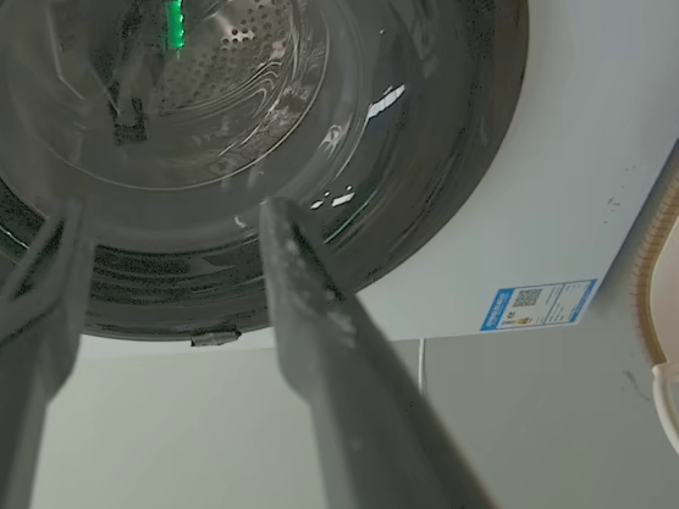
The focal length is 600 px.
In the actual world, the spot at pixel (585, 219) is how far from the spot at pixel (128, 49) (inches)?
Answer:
approx. 18.8 inches
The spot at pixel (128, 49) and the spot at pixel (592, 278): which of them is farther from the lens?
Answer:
the spot at pixel (592, 278)
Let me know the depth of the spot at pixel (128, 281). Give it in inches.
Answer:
approx. 21.2 inches
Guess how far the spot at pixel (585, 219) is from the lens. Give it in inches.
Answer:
approx. 26.5 inches
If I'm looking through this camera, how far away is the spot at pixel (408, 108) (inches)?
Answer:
approx. 18.8 inches
